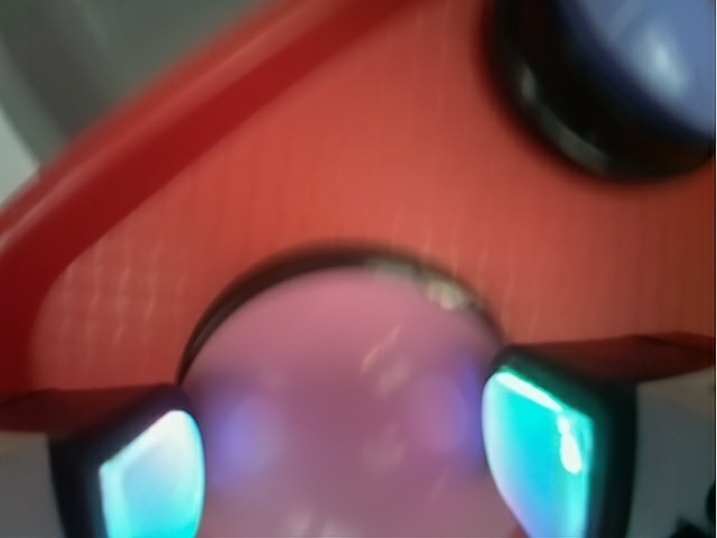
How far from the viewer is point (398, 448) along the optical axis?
0.086 m

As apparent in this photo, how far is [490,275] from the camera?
0.332 ft

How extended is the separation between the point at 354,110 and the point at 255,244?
0.152 ft

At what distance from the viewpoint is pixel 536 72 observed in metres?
0.094

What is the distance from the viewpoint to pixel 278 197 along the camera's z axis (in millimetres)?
101

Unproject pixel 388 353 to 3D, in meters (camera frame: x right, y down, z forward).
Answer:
(0.011, 0.018, 0.086)

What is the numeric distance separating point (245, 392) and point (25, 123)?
10.2cm

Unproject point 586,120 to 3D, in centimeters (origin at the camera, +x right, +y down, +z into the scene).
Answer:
(6.4, -4.0, 9.2)

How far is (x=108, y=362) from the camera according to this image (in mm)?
99

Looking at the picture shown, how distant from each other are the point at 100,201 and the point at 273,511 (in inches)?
3.48

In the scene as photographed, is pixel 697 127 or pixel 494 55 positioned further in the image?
pixel 494 55

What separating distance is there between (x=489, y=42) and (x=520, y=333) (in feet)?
0.277

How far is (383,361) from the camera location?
8.6cm

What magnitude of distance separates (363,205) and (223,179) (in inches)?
1.54

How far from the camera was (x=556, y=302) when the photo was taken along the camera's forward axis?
101mm

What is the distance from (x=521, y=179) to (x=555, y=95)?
0.076 feet

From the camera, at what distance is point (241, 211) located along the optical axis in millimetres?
101

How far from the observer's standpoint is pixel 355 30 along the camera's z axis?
10.0 centimetres

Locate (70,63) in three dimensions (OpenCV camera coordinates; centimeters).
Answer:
(-8.2, -6.4, 10.2)
